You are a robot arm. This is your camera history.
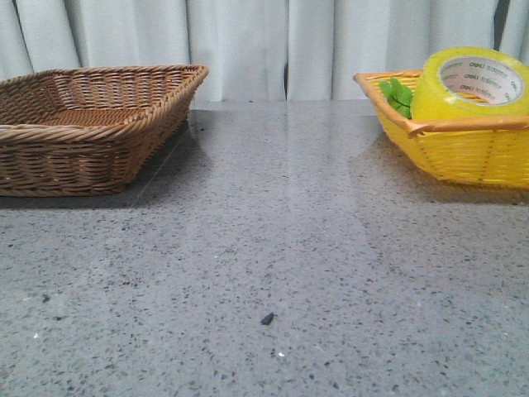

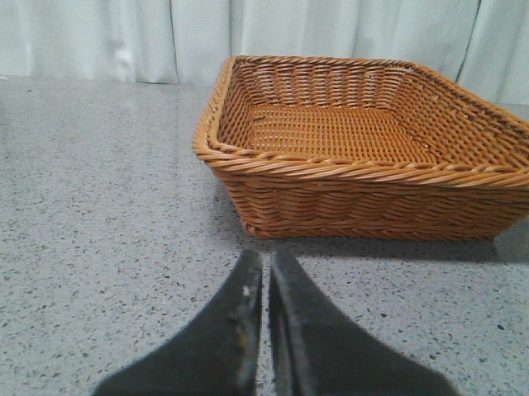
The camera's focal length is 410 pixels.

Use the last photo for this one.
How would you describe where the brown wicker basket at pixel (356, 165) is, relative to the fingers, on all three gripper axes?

right 5 cm / up 0 cm / forward 11 cm

